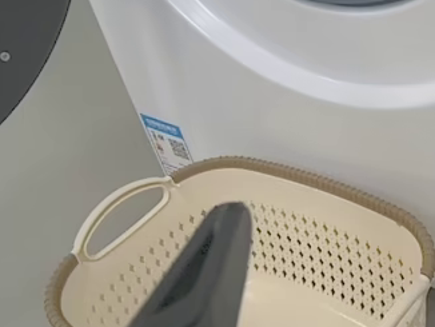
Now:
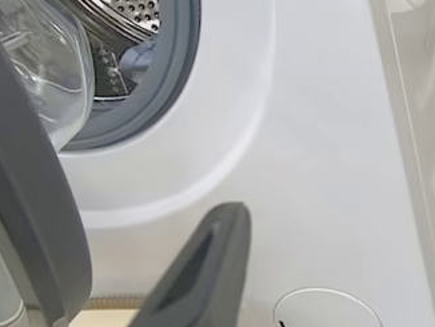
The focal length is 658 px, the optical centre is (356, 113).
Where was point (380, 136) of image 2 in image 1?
out of view
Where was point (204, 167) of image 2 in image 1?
out of view
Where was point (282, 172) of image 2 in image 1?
out of view
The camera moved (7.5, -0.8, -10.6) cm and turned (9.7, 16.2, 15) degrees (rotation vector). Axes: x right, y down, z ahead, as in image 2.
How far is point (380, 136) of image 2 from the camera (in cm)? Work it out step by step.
In image 1: out of view, so can't triangulate
Depth ≈ 48.1 cm
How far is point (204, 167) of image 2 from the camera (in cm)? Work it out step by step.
In image 1: out of view, so can't triangulate
Depth ≈ 55.0 cm
